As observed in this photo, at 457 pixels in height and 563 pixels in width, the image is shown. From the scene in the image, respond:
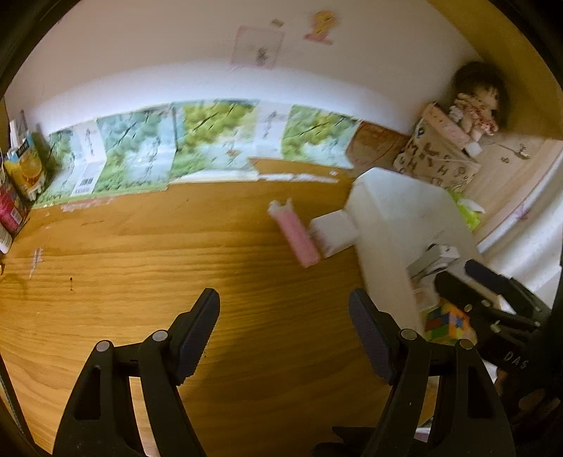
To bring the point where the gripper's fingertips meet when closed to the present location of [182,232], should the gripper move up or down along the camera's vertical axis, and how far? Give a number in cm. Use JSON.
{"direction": "up", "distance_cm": 3.9}

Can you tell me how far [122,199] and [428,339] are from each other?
51.5 cm

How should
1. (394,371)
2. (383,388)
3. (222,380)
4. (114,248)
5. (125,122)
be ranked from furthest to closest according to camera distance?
(125,122)
(114,248)
(383,388)
(222,380)
(394,371)

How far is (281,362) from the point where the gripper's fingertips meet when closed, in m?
0.129

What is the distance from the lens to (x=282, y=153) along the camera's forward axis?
1.350 feet

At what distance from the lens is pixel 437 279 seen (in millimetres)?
131

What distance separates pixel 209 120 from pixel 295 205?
217 mm

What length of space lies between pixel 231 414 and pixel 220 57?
46.4cm

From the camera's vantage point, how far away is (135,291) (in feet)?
0.684

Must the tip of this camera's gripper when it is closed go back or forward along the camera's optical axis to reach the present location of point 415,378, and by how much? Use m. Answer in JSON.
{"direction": "back", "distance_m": 0.082}

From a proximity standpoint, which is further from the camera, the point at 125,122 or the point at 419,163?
the point at 419,163

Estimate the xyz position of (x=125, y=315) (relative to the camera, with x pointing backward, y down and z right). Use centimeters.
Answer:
(-18.9, 9.3, -18.1)

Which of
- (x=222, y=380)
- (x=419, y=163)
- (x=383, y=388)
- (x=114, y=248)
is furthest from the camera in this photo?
(x=419, y=163)

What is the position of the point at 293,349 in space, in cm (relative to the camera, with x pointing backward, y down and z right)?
(-21.8, 12.8, 1.3)

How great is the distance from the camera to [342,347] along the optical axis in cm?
22.9

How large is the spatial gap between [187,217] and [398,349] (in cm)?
28.9

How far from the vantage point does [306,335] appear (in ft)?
0.755

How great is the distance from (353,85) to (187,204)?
0.360 metres

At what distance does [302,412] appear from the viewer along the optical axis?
176 mm

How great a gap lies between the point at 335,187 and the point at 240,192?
177 millimetres

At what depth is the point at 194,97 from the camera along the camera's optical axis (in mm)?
283

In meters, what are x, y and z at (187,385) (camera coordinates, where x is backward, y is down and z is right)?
(-0.169, 0.155, -0.098)

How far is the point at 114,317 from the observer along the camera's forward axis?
0.183m

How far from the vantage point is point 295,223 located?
0.289m

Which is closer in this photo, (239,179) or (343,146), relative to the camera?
(239,179)

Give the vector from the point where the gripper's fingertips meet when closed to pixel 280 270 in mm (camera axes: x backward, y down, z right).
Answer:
(-141, 10, -2)

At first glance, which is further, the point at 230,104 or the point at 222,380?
the point at 230,104
